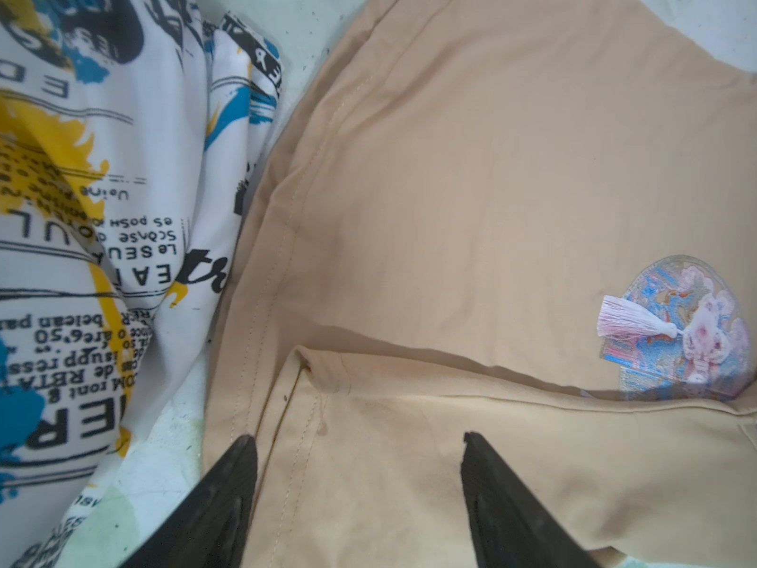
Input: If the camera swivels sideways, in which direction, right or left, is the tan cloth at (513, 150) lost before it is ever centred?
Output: left
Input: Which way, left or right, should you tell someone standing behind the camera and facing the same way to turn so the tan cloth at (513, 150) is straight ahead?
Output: right
